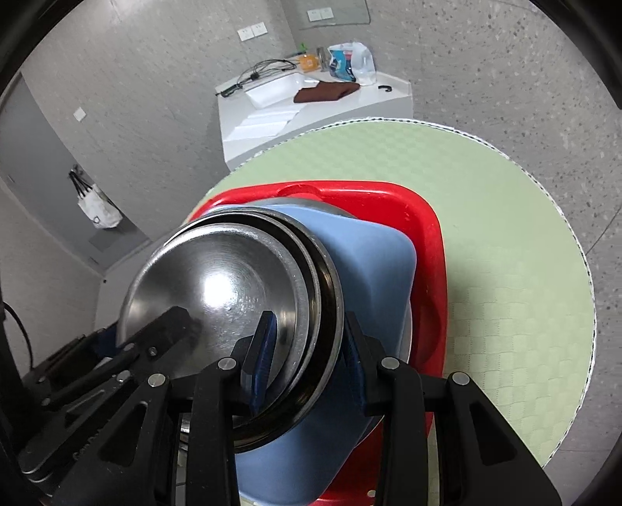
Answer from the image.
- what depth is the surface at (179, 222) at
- 189.8 cm or so.
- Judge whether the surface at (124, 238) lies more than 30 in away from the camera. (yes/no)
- Yes
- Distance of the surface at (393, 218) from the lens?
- 16.4 cm from the camera.
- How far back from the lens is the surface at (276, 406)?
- Close to 8.5 cm.
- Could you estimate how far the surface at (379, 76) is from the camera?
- It's about 62.3 cm away.
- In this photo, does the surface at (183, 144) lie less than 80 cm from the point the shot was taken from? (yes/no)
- No
